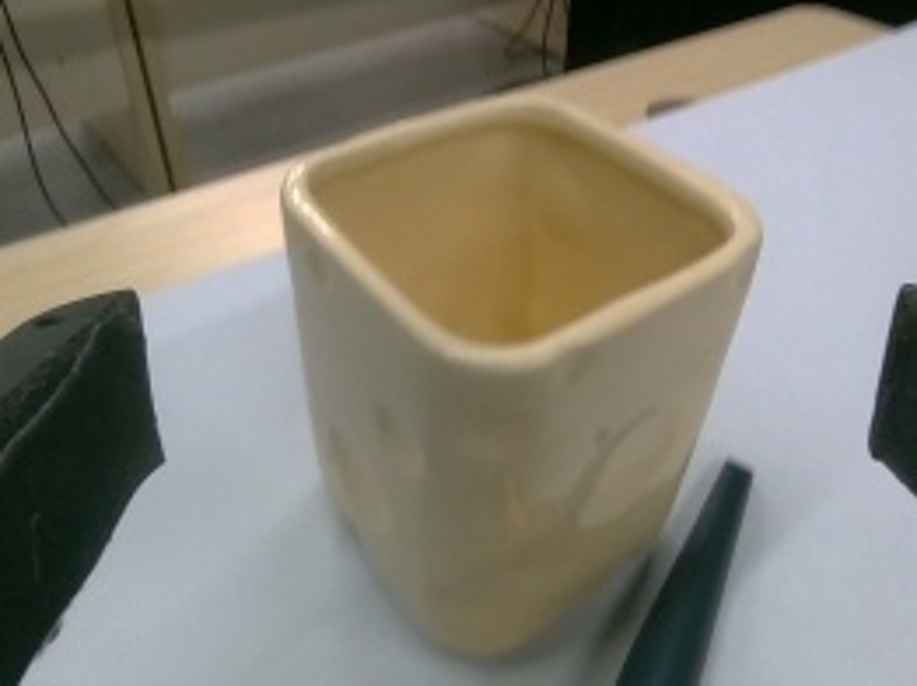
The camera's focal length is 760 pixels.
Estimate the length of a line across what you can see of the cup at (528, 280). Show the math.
Real span ~ 13.3 cm
Edges: (498, 98), (583, 606)
Apparent span = sqrt((583 - 498)**2 + (606 - 98)**2) = 515 px
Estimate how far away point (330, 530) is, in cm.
22.1
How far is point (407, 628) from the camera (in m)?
0.198
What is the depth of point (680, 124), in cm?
42.2
